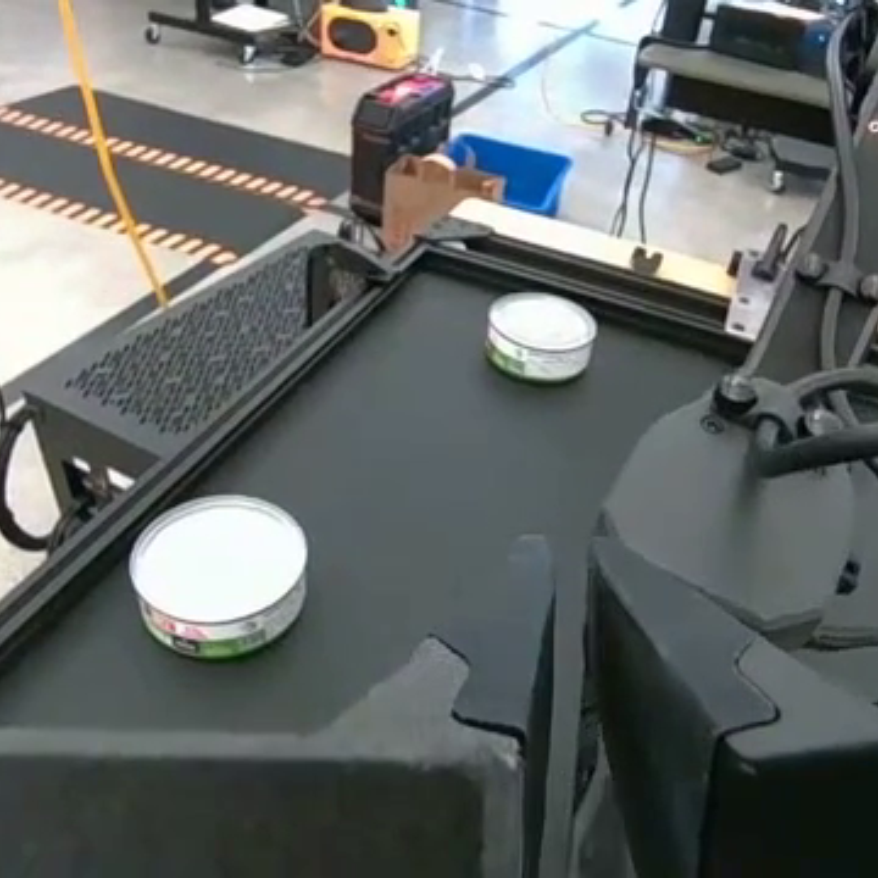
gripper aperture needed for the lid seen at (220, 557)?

I'd estimate 0.086m.

